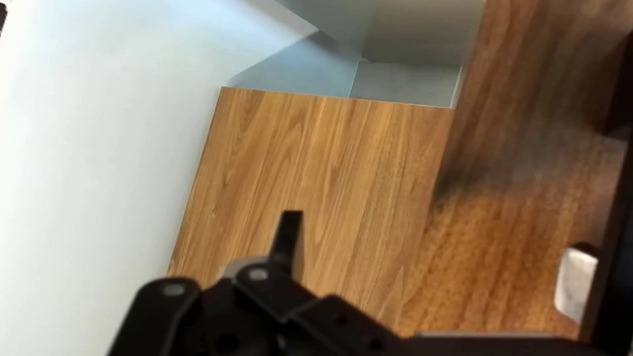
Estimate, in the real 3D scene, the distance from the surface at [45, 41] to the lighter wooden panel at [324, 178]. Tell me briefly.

456 mm or so.

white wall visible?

yes

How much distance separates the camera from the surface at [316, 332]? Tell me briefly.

87 mm.

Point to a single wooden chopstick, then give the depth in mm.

I don't see a single wooden chopstick.

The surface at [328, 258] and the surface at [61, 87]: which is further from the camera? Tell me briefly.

Farther: the surface at [61, 87]

